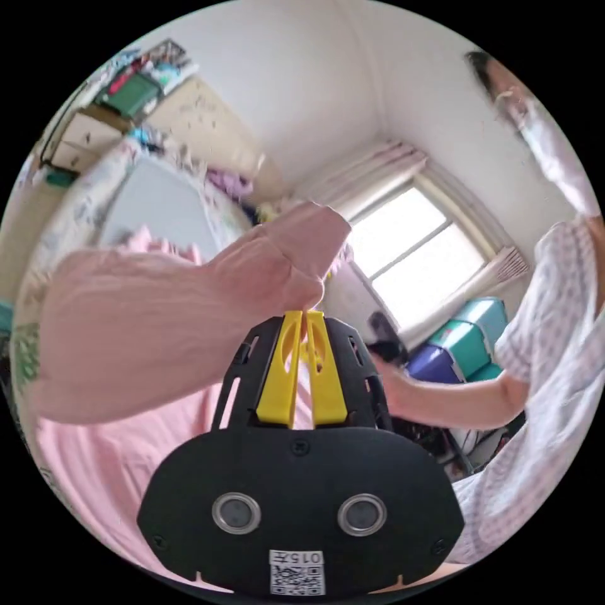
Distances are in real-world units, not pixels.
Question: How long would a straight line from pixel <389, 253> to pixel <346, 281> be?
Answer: roughly 0.74 m

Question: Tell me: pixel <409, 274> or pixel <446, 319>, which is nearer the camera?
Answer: pixel <446, 319>

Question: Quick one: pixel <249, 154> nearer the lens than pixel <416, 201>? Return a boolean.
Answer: true

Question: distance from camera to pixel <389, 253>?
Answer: roughly 2.08 m

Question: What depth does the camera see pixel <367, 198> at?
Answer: roughly 1.87 m

